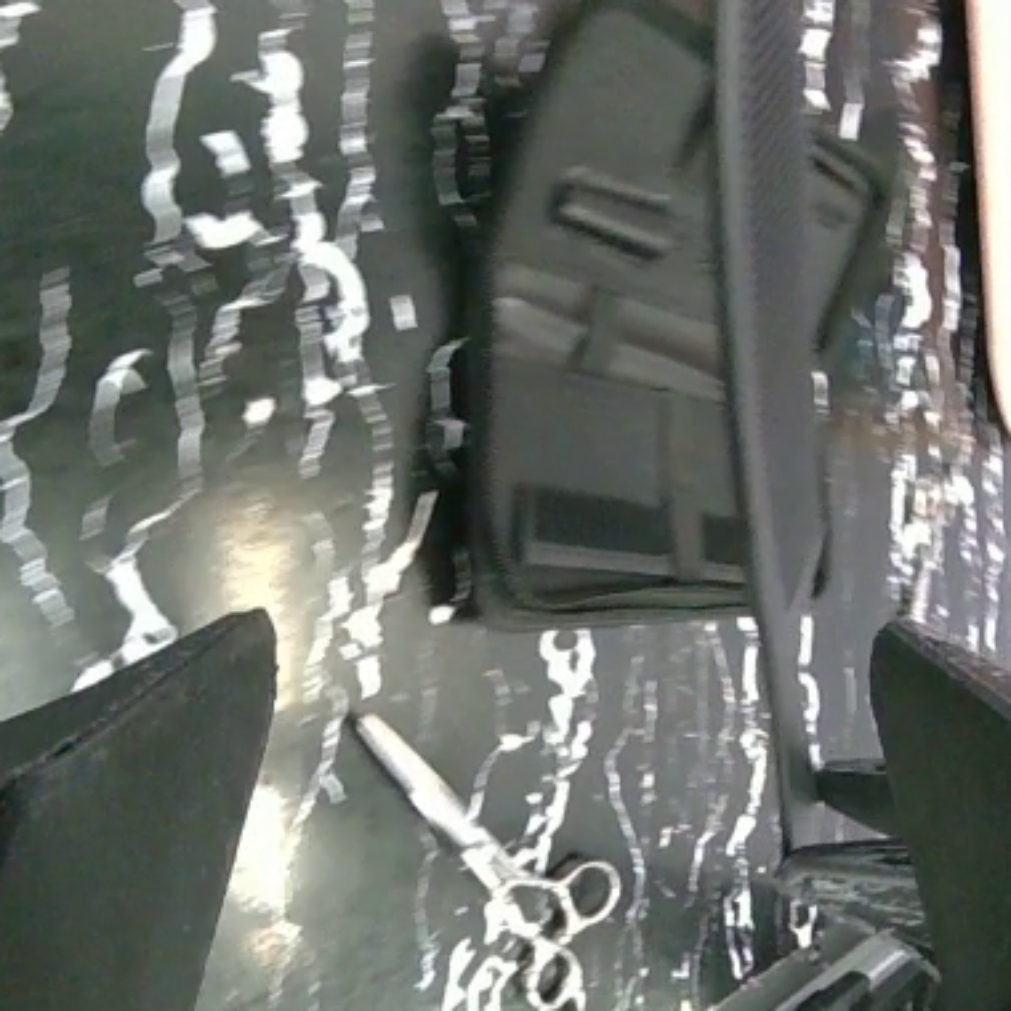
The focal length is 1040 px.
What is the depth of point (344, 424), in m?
0.30
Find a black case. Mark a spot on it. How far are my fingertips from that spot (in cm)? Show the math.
Where the fingertips would meet: pixel (567, 642), depth ≈ 14.9 cm
Black case: pixel (597, 469), depth ≈ 37.4 cm
Forward = object depth − fingertip depth = 37.4 − 14.9 = 22.5 cm
Right of the fingertips ≈ 0.8 cm
Down from the fingertips ≈ -3.3 cm
Straight-line distance = √(forward² + right² + down²) = √(22.5² + 0.8² + (-3.3)²) = 22.8 cm
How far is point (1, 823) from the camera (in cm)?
8.0
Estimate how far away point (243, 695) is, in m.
0.14
